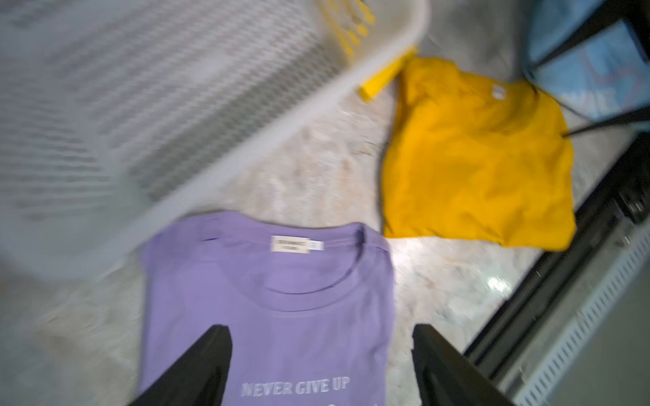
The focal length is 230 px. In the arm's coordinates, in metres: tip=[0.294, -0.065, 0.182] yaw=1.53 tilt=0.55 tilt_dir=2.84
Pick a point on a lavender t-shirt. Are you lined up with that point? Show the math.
Lavender t-shirt: pixel (303, 308)
Spot straight below the gripper: (298, 260)
Error right in the picture ≈ 0.005 m
Error up in the picture ≈ -0.052 m
Picture right, in the arm's axes = (cos(yaw), sin(yaw)) = (cos(1.53), sin(1.53)) = (0.041, 0.999)
Picture up, in the arm's axes = (-sin(yaw), cos(yaw)) = (-0.999, 0.041)
Move = error right × picture right + error up × picture up = 0.005 × (0.041, 0.999) + (-0.052) × (-0.999, 0.041) = (0.052, 0.003) m
New position = tip + move = (0.294, -0.065) + (0.052, 0.003) = (0.346, -0.062) m
Distance to move = √(0.052² + 0.003²) = 0.052 m
Lined up (within 0.02 m)? 0.052 ≥ 0.02, so no
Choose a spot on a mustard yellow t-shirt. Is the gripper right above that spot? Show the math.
Mustard yellow t-shirt: pixel (477, 174)
Spot straight below the gripper: (298, 260)
Error right in the picture ≈ 0.241 m
Error up in the picture ≈ 0.102 m
Picture right, in the arm's axes = (cos(yaw), sin(yaw)) = (cos(1.53), sin(1.53)) = (0.041, 0.999)
Picture up, in the arm's axes = (-sin(yaw), cos(yaw)) = (-0.999, 0.041)
Move = error right × picture right + error up × picture up = 0.241 × (0.041, 0.999) + 0.102 × (-0.999, 0.041) = (-0.092, 0.245) m
New position = tip + move = (0.294, -0.065) + (-0.092, 0.245) = (0.202, 0.180) m
Distance to move = √((-0.092)² + 0.245²) = 0.262 m
Lined up (within 0.02 m)? 0.262 ≥ 0.02, so no
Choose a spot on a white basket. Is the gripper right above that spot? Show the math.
White basket: pixel (150, 95)
Spot straight below the gripper: (298, 260)
Error right in the picture ≈ -0.162 m
Error up in the picture ≈ 0.172 m
Picture right, in the arm's axes = (cos(yaw), sin(yaw)) = (cos(1.53), sin(1.53)) = (0.041, 0.999)
Picture up, in the arm's axes = (-sin(yaw), cos(yaw)) = (-0.999, 0.041)
Move = error right × picture right + error up × picture up = -0.162 × (0.041, 0.999) + 0.172 × (-0.999, 0.041) = (-0.178, -0.155) m
New position = tip + move = (0.294, -0.065) + (-0.178, -0.155) = (0.116, -0.220) m
Distance to move = √((-0.178)² + (-0.155)²) = 0.236 m
Lined up (within 0.02 m)? 0.236 ≥ 0.02, so no
